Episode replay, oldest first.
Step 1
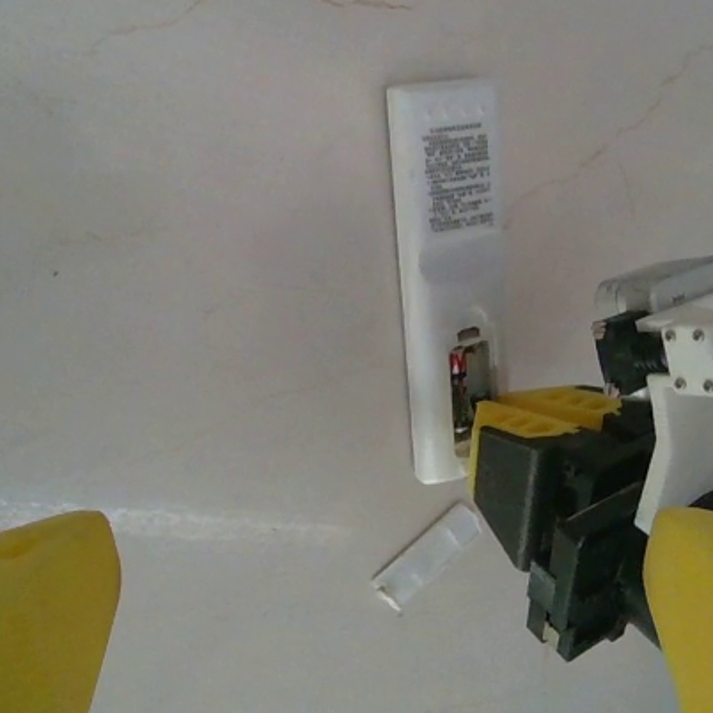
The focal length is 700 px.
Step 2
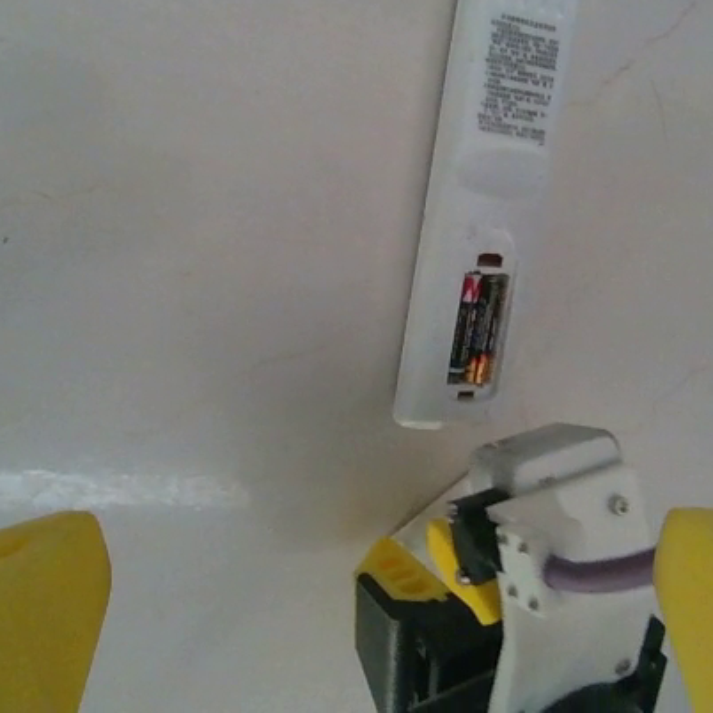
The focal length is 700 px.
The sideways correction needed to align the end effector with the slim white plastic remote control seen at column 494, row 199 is 4.4 cm right.
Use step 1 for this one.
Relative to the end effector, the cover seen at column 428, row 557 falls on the right.
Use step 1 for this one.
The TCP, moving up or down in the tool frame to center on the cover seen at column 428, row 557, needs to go 20.3 cm down.
